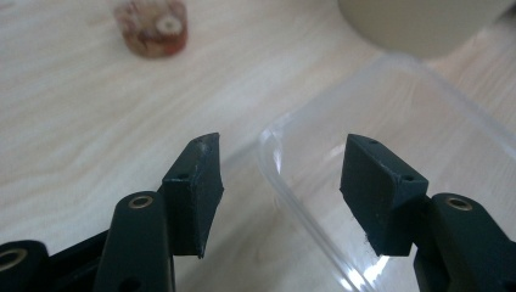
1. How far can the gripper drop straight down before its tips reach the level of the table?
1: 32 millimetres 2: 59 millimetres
2
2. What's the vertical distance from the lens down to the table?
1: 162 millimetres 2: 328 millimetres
1
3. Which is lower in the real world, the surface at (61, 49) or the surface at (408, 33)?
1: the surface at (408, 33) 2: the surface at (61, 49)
2
